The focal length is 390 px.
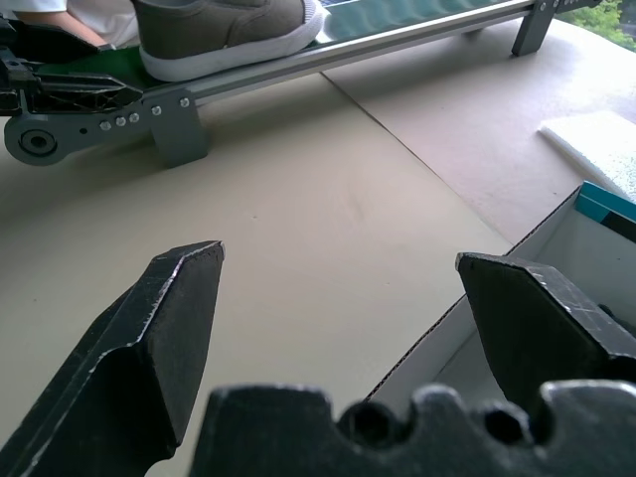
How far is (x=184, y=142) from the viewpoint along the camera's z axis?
1.122ft

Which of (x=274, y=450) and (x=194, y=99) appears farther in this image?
(x=194, y=99)

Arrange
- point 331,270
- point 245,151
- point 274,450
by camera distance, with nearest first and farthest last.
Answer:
1. point 274,450
2. point 331,270
3. point 245,151

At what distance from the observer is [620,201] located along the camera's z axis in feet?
0.651

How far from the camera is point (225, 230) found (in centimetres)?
30.7

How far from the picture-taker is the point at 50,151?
28.2 centimetres

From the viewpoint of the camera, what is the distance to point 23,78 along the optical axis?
0.819 ft

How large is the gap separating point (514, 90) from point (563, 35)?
0.214 m

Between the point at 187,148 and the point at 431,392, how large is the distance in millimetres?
336

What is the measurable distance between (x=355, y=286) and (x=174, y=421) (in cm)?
21.3

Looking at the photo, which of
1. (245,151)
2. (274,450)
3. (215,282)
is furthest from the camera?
(245,151)

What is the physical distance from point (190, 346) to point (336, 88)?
0.429 meters

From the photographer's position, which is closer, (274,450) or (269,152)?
(274,450)

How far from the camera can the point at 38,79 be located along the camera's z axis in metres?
0.255

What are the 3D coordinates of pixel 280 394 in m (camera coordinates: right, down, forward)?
(-0.004, 0.020, 0.051)

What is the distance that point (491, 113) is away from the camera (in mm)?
428

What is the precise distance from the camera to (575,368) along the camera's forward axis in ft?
0.205

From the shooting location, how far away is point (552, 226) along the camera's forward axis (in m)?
0.218

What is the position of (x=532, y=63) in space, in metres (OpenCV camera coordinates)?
(0.291, -0.232, 0.511)

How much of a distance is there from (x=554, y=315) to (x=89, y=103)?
311 mm

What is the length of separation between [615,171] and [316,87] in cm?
30.8

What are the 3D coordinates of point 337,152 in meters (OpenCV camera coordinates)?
(0.024, -0.083, 0.378)

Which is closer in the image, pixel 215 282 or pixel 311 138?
pixel 215 282
